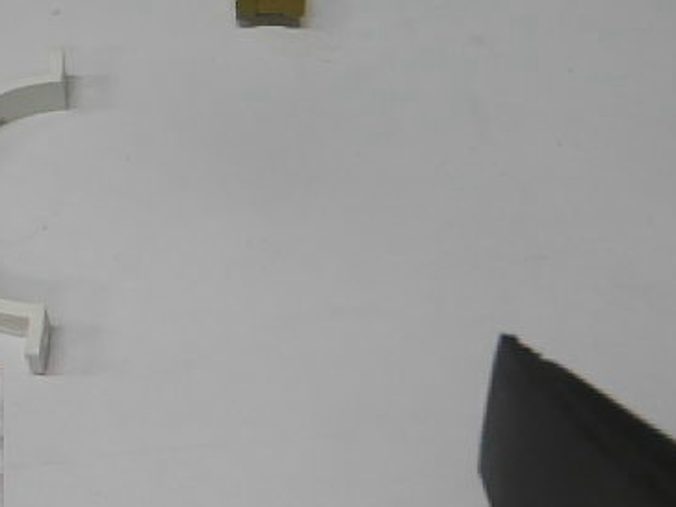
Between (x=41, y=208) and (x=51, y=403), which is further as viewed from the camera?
(x=41, y=208)

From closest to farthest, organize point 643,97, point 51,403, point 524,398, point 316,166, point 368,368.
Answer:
point 524,398, point 51,403, point 368,368, point 316,166, point 643,97

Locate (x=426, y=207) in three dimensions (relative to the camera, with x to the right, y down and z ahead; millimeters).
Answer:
(39, -21, 414)

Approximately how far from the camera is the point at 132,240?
15.18 inches

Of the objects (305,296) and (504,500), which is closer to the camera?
(504,500)

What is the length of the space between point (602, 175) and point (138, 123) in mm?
216

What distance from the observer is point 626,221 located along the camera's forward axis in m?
0.423

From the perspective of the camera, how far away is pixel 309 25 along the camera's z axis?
45.9 centimetres

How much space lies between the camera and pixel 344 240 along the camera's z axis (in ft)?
1.313

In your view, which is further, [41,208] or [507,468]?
[41,208]

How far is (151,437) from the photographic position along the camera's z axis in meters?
0.346

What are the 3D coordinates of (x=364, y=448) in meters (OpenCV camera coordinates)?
(0.010, 0.074, 0.357)

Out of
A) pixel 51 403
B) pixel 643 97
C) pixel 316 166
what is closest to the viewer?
pixel 51 403

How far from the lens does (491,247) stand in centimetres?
40.8

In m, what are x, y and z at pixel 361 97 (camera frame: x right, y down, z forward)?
(0.011, -0.075, 0.440)

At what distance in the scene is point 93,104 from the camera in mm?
417

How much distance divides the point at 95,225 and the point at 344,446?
0.461ft

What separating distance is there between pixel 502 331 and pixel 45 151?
0.705 ft

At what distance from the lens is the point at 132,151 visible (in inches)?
16.05

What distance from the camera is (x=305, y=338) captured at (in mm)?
375

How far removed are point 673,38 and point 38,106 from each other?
12.61 inches

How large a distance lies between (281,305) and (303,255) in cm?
2.6

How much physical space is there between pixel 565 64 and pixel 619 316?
0.454 ft
